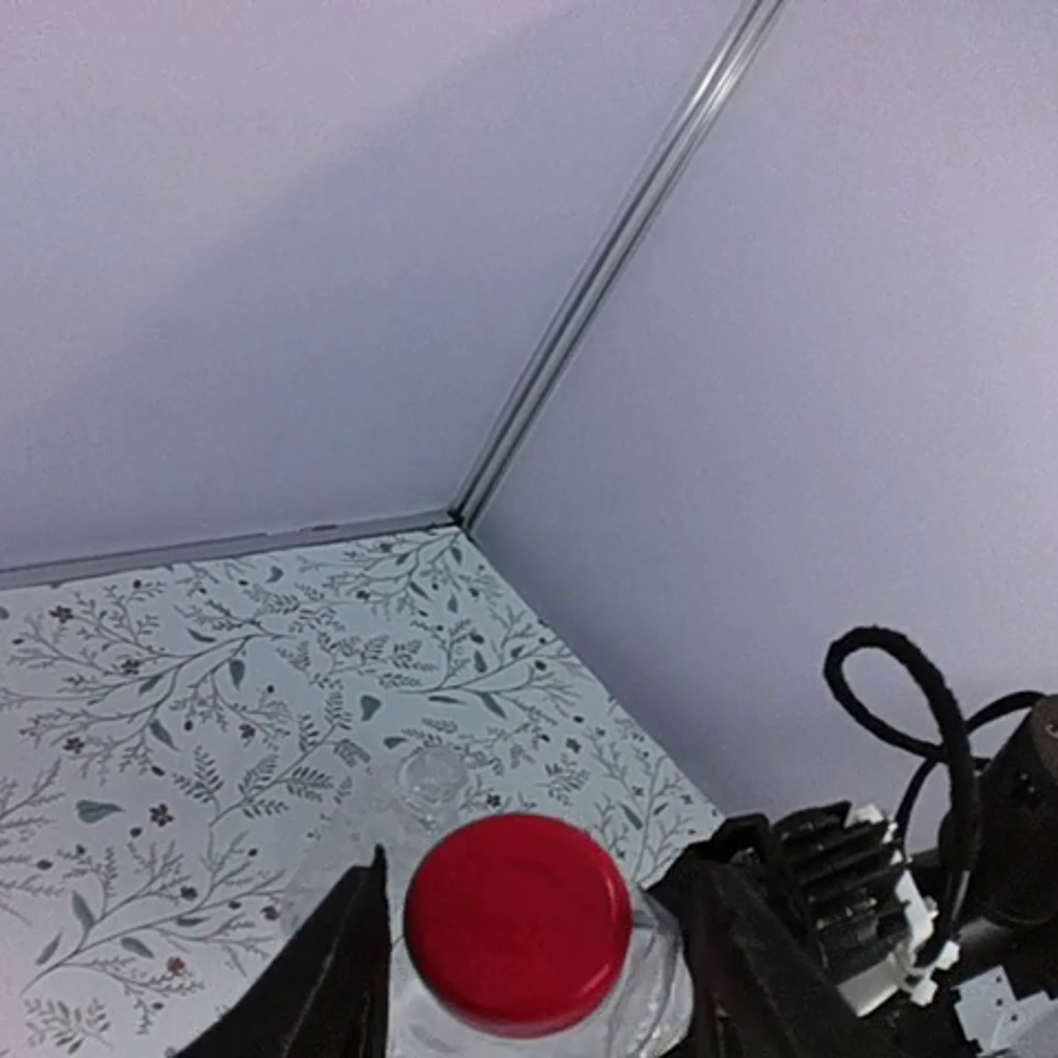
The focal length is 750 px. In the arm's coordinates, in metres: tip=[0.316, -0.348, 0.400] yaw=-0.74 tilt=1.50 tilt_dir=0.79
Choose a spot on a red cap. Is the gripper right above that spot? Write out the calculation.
Red cap: at (519, 904)
Spot straight below the gripper: (526, 913)
Error right in the image ≈ -0.001 m
Error up in the image ≈ 0.001 m
Image right, in the arm's axes = (cos(yaw), sin(yaw)) = (cos(-0.74), sin(-0.74)) = (0.738, -0.674)
Image up, in the arm's axes = (-sin(yaw), cos(yaw)) = (0.674, 0.738)
Move = error right * image right + error up * image up = -0.001 * (0.738, -0.674) + 0.001 * (0.674, 0.738) = (0.000, 0.001) m
Target = tip + move = (0.316, -0.348) + (0.000, 0.001) = (0.316, -0.347) m
Length of the move = sqrt(0.000^2 + 0.001^2) = 0.001 m
Lined up (within 0.02 m)? 0.001 < 0.02, so yes
